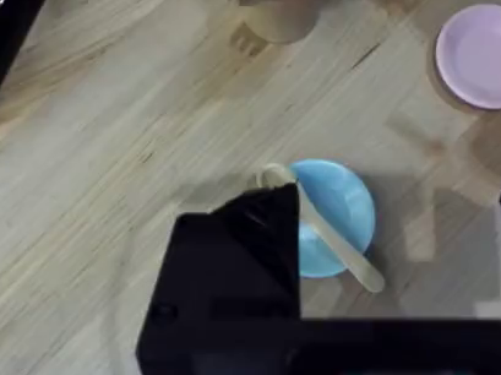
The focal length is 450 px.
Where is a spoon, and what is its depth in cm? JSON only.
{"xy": [274, 175], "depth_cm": 29.7}
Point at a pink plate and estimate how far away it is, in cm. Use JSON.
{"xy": [490, 41], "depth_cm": 33.0}
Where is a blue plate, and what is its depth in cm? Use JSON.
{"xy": [335, 188], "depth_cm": 30.6}
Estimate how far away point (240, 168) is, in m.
0.32
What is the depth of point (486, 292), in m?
0.30
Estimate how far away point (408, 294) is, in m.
0.30
